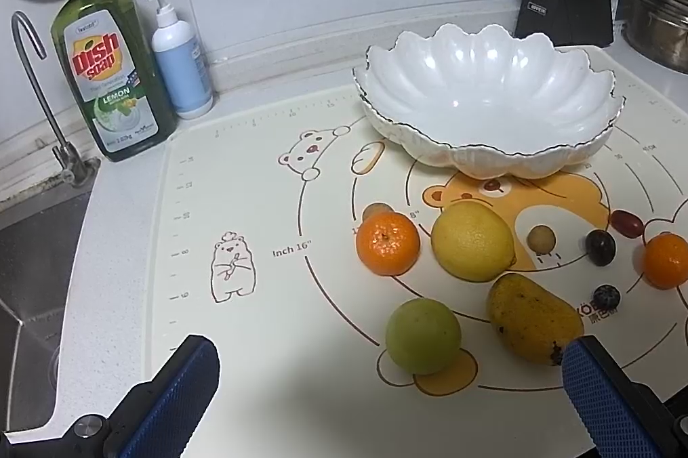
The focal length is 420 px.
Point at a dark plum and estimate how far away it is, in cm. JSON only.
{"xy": [600, 247], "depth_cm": 30.0}
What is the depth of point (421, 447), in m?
0.226
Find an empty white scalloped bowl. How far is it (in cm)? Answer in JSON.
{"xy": [487, 101], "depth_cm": 48.7}
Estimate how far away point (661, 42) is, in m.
0.566
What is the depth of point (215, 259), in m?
0.341
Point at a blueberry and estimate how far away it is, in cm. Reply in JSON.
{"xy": [605, 299], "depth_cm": 27.5}
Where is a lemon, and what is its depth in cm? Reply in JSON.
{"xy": [471, 241], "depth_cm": 27.9}
